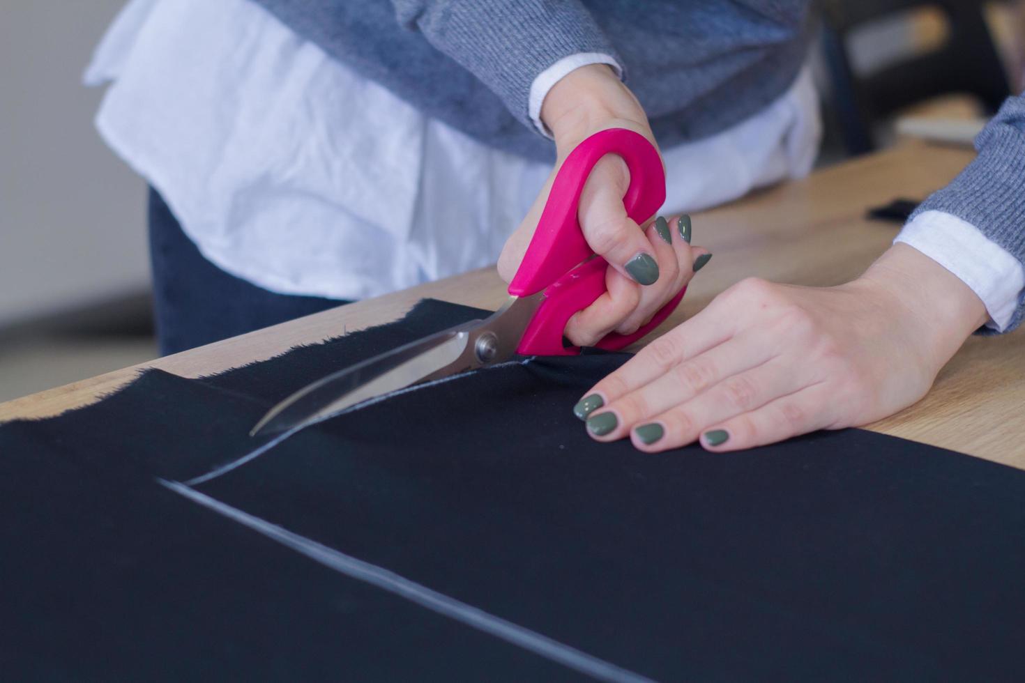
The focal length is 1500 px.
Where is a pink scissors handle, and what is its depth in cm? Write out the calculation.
Position in the image: (574, 247)
Edge pixels: (541, 353), (627, 130)
Size in pixels = √((627 - 541)² + (353 - 130)²) = 239 px
Real size ≈ 11.2 cm
Depth = focal length × real size / size in pixels = 1500 × 11.2 / 239 = 70.3 cm
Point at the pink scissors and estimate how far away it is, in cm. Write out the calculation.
Position in the image: (527, 303)
Edge pixels: (250, 432), (662, 183)
Size in pixels = √((662 - 250)² + (432 - 183)²) = 481 px
Real size ≈ 22.2 cm
Depth = focal length × real size / size in pixels = 1500 × 22.2 / 481 = 69.2 cm
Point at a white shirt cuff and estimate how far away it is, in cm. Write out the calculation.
Position in the image: (556, 77)
Edge pixels: (527, 109), (602, 52)
Size in pixels = √((602 - 527)² + (109 - 52)²) = 94 px
Real size ≈ 4.8 cm
Depth = focal length × real size / size in pixels = 1500 × 4.8 / 94 = 76.6 cm
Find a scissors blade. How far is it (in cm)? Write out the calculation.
Position in the image: (405, 368)
Edge pixels: (249, 433), (540, 302)
Size in pixels = √((540 - 249)² + (433 - 302)²) = 319 px
Real size ≈ 13.6 cm
Depth = focal length × real size / size in pixels = 1500 × 13.6 / 319 = 63.9 cm
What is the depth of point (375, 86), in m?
0.883
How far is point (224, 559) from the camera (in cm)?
54.9
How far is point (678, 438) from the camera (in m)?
0.636
